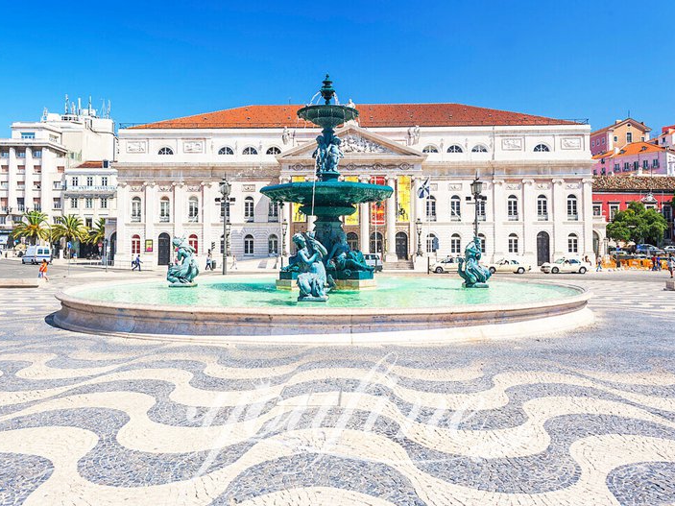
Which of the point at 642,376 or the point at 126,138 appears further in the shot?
the point at 126,138

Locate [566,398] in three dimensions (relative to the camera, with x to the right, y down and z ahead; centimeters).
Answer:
(221, 141, 449)

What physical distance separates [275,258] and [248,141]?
1203 cm

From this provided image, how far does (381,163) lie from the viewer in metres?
43.4

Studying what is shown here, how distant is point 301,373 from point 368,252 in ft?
125

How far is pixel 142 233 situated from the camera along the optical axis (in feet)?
151

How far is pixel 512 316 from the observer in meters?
7.71

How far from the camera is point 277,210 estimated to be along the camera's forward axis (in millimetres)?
45753

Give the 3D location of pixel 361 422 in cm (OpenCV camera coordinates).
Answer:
(20, 140, 387)

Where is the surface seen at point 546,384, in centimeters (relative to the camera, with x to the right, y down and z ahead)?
(223, 140, 495)

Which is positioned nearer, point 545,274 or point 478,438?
point 478,438

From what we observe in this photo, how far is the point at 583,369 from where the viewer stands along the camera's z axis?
18.4 feet

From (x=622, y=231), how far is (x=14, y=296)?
54.9 m

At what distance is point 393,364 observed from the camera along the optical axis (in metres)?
5.79

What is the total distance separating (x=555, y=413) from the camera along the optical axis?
4.10 meters

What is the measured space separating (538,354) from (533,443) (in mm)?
3139

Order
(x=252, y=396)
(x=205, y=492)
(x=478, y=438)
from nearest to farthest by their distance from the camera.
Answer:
(x=205, y=492)
(x=478, y=438)
(x=252, y=396)

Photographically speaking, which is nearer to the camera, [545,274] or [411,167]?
[545,274]

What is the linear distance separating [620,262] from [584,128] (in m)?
13.6

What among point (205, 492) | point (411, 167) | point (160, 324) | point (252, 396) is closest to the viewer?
point (205, 492)

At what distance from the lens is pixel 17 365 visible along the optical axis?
19.3 ft

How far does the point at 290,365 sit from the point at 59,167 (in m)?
80.6

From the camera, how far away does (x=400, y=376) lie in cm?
522
